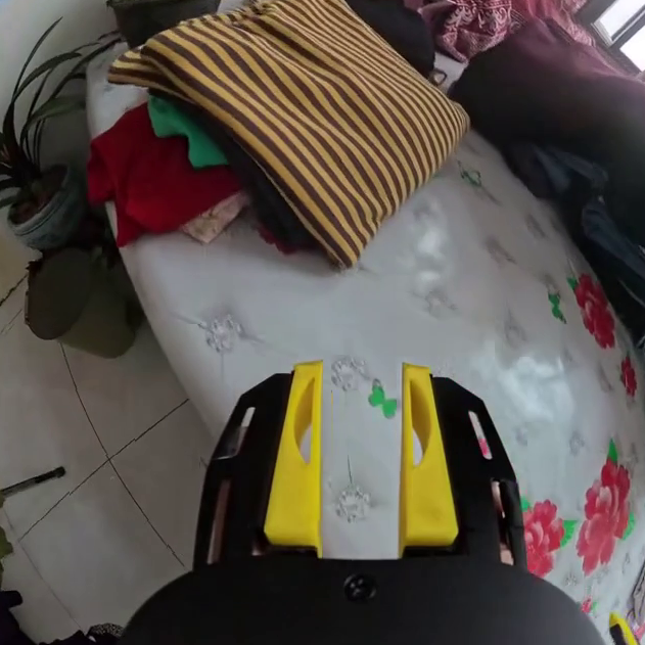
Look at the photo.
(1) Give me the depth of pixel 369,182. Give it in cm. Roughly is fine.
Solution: 26cm.
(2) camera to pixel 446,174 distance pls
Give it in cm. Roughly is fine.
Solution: 39cm.
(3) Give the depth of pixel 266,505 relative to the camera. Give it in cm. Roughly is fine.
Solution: 6cm.
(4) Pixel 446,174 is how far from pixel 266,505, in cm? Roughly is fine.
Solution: 47cm.
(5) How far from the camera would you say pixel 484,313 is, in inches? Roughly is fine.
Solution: 13in.
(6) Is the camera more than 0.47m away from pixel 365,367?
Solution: No.
